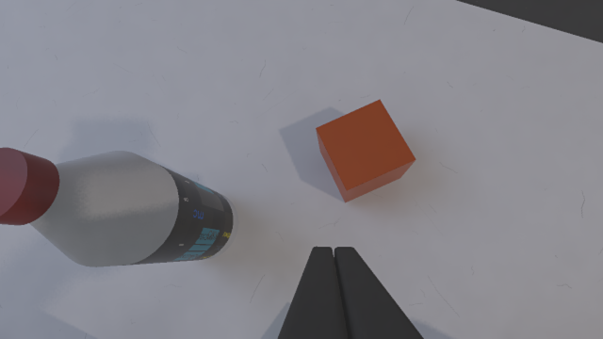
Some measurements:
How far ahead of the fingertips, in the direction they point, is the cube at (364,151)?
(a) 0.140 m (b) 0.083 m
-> (a) 0.140 m
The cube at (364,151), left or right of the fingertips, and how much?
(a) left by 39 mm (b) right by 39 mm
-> (b) right by 39 mm
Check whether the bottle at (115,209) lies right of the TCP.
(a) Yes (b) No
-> (b) No
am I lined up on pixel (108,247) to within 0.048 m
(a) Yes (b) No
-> (b) No
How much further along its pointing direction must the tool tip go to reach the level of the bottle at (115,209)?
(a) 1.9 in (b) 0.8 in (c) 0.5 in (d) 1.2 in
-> (a) 1.9 in
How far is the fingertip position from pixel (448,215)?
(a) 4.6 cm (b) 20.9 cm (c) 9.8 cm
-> (b) 20.9 cm
